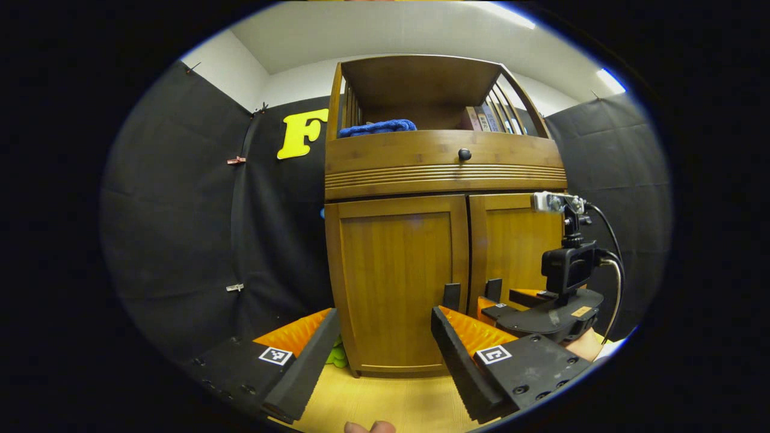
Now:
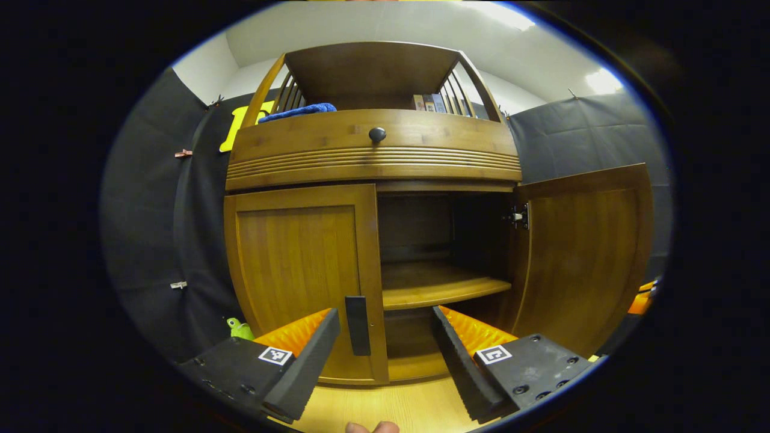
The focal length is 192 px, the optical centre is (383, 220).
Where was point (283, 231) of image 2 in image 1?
[390, 233]
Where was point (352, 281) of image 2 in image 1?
[446, 273]
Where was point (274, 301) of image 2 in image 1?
[373, 295]
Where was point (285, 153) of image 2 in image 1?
[385, 166]
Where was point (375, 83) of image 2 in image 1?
[427, 94]
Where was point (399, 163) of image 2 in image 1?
[482, 177]
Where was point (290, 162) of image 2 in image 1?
[391, 175]
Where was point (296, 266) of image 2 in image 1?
[400, 263]
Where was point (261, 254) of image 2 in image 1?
[366, 254]
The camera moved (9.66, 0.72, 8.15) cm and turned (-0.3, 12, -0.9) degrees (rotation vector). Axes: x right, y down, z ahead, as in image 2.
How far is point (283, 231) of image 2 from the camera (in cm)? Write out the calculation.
Match in image 1: (390, 233)
Lens distortion: too large to triangulate
Estimated depth ≈ 28.2 cm
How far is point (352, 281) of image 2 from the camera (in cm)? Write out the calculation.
Match in image 1: (446, 273)
Lens distortion: too large to triangulate
Estimated depth ≈ 29.2 cm
